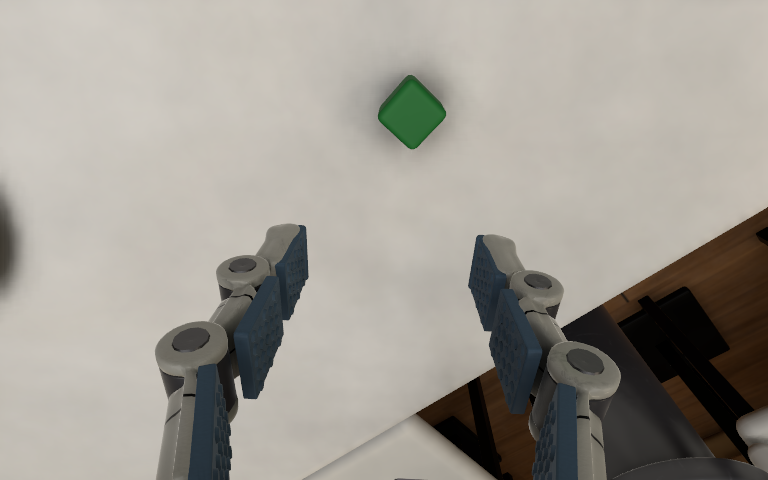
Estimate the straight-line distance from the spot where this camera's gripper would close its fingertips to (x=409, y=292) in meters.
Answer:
0.271

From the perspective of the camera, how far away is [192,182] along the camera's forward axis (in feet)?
1.180

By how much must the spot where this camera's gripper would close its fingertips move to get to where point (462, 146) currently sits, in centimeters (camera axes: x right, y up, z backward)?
(6.3, 9.0, -19.8)

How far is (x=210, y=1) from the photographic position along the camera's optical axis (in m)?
0.295

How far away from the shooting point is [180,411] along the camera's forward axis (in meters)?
0.077

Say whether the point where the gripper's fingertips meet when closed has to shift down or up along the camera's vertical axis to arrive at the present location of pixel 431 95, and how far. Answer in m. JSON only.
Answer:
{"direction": "up", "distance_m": 0.116}

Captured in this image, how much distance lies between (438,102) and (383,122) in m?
0.042

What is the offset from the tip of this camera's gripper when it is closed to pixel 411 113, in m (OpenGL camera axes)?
(0.018, 0.103, -0.150)

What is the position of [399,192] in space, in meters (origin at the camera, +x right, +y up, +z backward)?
(0.014, 0.042, -0.358)

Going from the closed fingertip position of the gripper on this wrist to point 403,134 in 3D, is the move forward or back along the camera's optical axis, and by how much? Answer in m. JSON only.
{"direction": "forward", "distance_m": 0.157}

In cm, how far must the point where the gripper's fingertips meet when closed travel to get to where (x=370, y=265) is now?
25.4

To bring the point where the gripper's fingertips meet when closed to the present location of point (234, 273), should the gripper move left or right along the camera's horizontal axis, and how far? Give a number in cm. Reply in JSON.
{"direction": "left", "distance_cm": 4.4}

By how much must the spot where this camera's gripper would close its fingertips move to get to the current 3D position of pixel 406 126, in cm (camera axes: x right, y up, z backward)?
(1.4, 9.5, -15.5)

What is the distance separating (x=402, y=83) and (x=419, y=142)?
0.143ft

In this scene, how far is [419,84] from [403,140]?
4.0 cm

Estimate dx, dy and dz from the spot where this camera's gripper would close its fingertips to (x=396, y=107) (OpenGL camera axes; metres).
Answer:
(0.007, 0.106, -0.149)

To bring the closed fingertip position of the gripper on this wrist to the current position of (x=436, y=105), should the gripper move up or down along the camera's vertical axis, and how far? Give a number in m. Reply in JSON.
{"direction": "up", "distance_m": 0.108}

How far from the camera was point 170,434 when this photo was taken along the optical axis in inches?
3.08

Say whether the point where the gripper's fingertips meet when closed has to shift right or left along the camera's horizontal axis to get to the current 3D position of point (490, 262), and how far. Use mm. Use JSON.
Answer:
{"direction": "right", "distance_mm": 32}

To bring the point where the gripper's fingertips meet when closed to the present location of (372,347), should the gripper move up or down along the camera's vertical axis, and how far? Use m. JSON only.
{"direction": "down", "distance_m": 0.103}
